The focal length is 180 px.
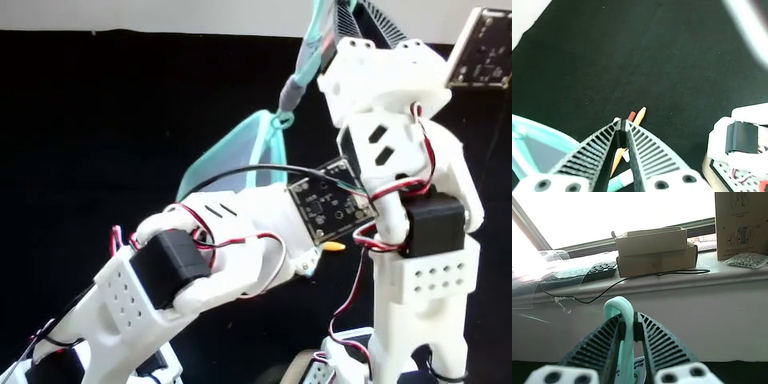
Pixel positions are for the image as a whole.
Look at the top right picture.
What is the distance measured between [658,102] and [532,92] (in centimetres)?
24.3

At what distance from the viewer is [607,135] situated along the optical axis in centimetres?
11.3

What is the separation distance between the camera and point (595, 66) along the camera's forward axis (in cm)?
35.6

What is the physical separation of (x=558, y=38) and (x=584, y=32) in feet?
0.187

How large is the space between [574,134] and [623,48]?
186 millimetres

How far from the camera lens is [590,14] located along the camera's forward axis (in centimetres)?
39.6

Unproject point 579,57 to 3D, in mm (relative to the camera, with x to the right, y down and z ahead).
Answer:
(-113, -72, 365)

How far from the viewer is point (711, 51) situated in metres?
0.347

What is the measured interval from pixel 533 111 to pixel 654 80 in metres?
0.234

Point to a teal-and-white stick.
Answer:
(620, 181)

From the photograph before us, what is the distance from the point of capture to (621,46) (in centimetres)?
36.5

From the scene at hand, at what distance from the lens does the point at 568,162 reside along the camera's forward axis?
0.291ft

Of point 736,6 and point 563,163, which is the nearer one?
point 563,163

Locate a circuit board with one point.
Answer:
(736,175)

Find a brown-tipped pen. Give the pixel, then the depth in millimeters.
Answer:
(631, 115), 320 millimeters

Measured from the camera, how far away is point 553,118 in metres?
0.333

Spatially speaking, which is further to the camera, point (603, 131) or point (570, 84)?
point (570, 84)

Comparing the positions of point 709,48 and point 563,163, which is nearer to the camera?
point 563,163

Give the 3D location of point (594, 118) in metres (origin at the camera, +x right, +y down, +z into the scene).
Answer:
(-0.073, 0.045, 0.325)

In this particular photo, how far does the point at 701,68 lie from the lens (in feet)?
1.110
